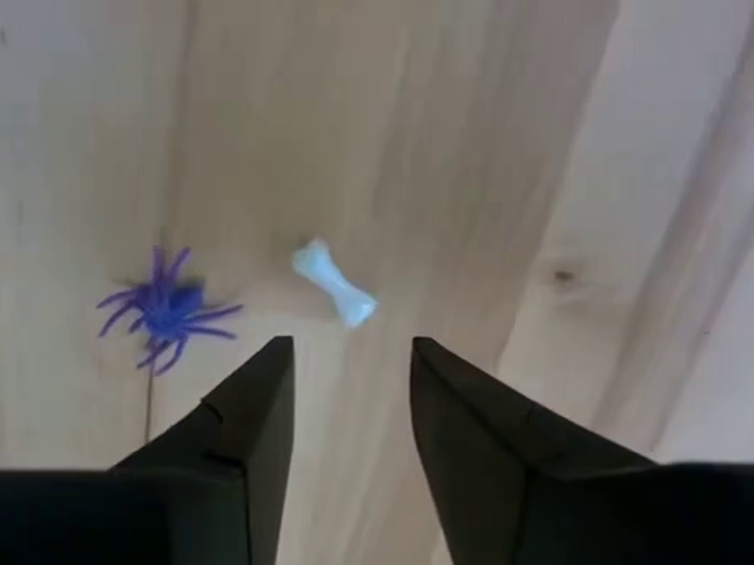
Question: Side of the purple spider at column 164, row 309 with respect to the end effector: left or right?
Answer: I'm going with left.

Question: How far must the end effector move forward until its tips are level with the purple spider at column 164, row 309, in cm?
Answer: 2.1 cm forward.

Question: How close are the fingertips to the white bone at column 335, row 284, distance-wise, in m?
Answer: 0.025 m in a straight line.

